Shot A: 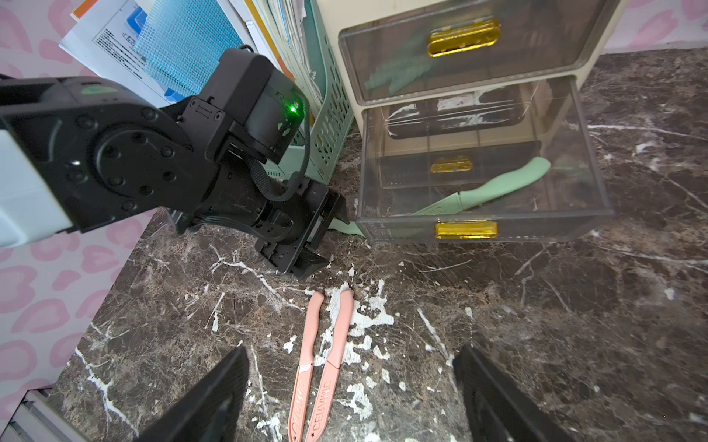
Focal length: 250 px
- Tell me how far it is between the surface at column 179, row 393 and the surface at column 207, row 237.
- about 0.232 m
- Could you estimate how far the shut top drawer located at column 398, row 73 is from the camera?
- about 0.219 m
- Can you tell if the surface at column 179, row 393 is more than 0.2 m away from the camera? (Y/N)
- Y
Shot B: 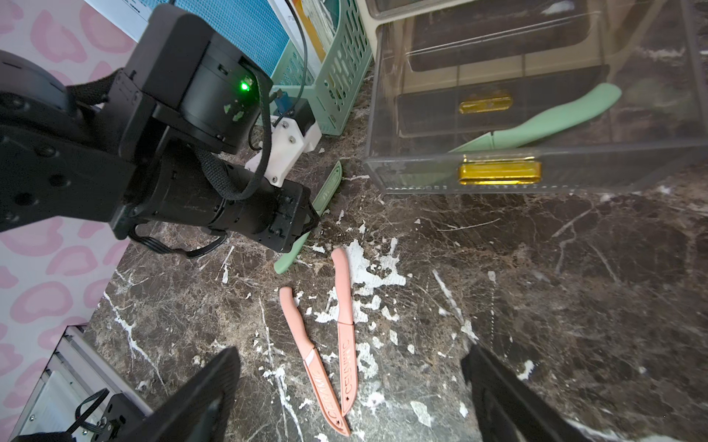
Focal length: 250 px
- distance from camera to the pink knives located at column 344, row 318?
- about 0.294 m
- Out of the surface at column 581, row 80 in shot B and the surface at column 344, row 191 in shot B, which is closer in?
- the surface at column 581, row 80 in shot B
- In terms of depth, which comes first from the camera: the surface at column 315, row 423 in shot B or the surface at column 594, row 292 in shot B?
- the surface at column 594, row 292 in shot B
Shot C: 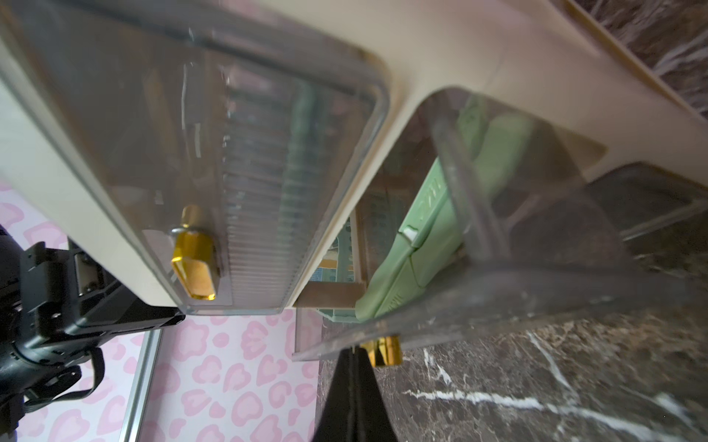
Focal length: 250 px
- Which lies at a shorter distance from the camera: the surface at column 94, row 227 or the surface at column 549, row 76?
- the surface at column 549, row 76
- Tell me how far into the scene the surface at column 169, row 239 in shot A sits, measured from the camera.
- about 0.494 m
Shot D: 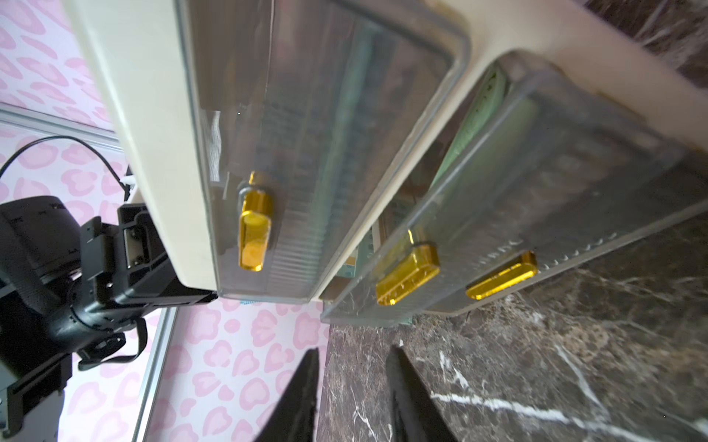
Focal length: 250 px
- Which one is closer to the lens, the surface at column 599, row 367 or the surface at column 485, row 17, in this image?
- the surface at column 485, row 17
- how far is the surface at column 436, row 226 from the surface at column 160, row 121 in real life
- about 0.108 m
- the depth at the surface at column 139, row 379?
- about 0.570 m
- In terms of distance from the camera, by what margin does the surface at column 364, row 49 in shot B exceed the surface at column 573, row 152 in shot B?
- about 0.245 m
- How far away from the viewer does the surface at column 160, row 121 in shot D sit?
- about 0.079 m
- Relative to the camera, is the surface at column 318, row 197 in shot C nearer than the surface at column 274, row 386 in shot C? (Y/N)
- Y
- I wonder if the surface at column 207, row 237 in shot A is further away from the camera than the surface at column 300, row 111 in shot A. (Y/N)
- Y
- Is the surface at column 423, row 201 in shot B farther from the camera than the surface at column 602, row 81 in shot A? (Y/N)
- N
